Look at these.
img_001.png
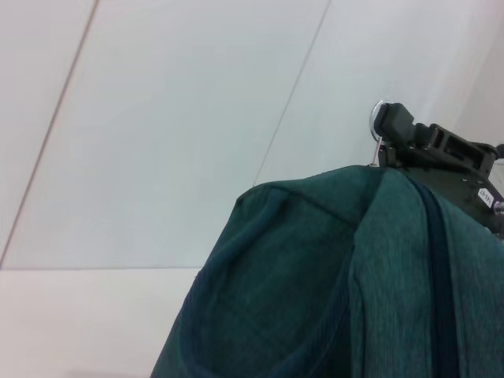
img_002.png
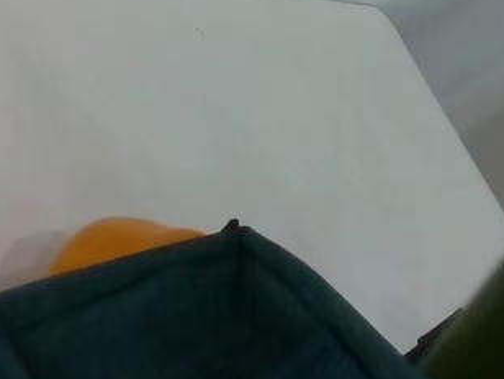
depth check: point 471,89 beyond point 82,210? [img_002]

Yes.

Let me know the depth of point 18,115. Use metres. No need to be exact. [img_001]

I'd estimate 0.42 meters.

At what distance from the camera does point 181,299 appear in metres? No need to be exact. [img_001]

That's 0.58 meters.

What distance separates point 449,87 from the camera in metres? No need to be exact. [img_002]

Its depth is about 1.38 meters.

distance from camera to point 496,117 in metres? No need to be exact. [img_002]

Looks like 1.65 meters.

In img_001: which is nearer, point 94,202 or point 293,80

Point 94,202, it seems.

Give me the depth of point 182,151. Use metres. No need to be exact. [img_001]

I'd say 0.60 meters.

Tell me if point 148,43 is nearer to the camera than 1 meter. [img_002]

Yes.

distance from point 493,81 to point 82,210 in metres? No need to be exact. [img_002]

It's about 1.07 meters.

